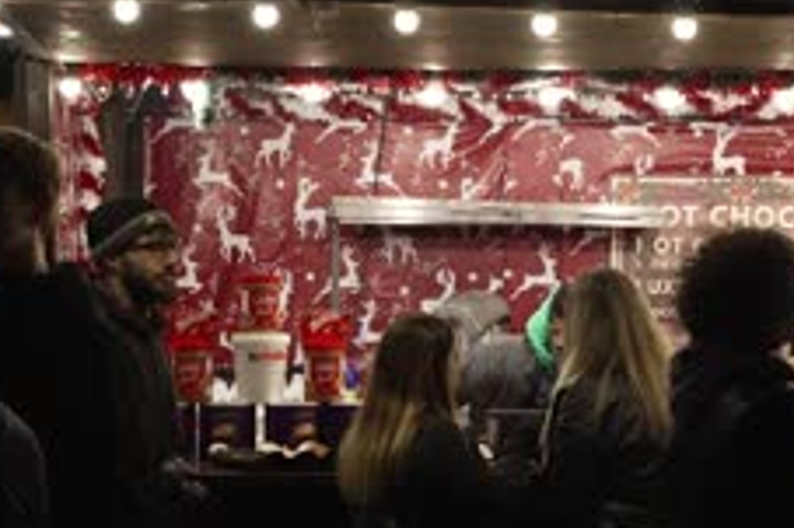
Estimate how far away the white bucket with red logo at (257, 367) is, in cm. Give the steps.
Edge pixels: (260, 330), (260, 403)
Physical span ≈ 28.4 cm
Span in pixels = 403 - 330 = 73 px
Focal length ≈ 1470 px
Depth = focal length · physical span / span in pixels = 1470 · 28.4 / 73 = 571.9 cm
